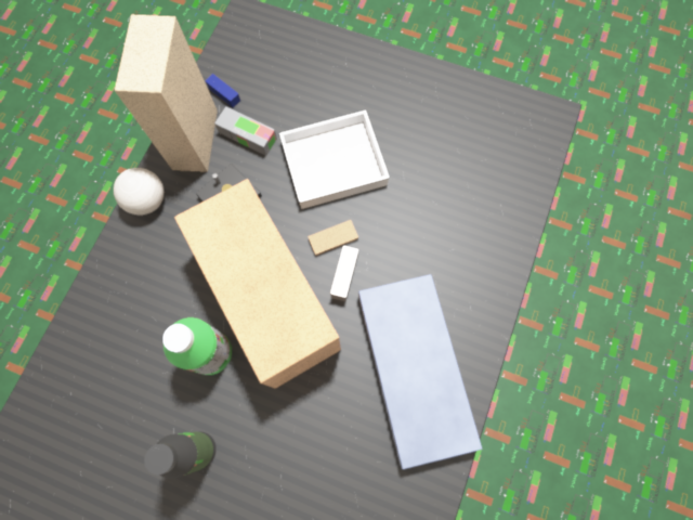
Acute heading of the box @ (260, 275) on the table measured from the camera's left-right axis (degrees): 60
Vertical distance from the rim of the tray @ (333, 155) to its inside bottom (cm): 2.3
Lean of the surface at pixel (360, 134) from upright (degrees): 90
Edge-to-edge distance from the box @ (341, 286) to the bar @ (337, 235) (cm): 0.9
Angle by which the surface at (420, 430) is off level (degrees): 0
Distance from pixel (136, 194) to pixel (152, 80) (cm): 17.5
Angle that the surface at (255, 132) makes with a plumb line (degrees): 90
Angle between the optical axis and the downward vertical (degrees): 17
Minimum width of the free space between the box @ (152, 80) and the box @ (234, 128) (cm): 0.8
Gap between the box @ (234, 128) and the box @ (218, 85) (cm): 1.5
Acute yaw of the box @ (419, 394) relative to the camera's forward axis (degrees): 11
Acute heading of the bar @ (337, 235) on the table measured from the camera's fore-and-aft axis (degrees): 70
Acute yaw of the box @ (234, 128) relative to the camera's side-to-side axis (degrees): 28
